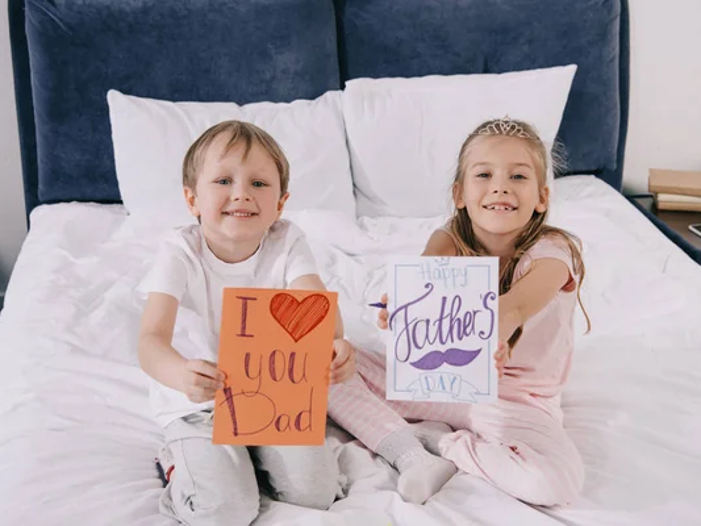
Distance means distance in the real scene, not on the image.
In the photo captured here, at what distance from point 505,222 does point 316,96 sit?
94 cm

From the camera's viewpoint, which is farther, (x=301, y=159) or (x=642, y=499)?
(x=301, y=159)

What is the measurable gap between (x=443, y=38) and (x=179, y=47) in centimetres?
73

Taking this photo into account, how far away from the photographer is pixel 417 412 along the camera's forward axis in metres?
1.33

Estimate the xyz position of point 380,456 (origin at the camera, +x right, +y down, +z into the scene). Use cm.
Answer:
(5, 32, 123)

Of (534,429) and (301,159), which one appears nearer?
(534,429)

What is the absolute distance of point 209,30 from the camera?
1.96 m

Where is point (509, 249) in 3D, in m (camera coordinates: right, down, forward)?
(0.30, -0.03, 1.38)

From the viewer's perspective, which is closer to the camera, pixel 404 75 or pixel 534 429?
pixel 534 429

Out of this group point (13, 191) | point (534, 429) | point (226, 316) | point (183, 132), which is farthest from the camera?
point (13, 191)

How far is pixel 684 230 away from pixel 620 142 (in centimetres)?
36

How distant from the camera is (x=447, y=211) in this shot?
1.93 metres

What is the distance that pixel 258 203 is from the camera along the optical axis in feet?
3.89

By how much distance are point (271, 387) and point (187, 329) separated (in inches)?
17.9

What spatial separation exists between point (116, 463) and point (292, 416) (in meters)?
0.32

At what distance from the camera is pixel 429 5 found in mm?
2068

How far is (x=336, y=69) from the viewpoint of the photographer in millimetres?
2080

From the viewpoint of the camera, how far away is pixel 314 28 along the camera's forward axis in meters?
2.02

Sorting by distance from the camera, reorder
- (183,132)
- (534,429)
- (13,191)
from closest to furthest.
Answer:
(534,429) → (183,132) → (13,191)

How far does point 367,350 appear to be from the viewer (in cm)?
144

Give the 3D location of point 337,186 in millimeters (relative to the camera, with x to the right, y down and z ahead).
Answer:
(-34, -201, 1923)

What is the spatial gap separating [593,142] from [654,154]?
0.38 metres

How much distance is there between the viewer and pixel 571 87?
217cm
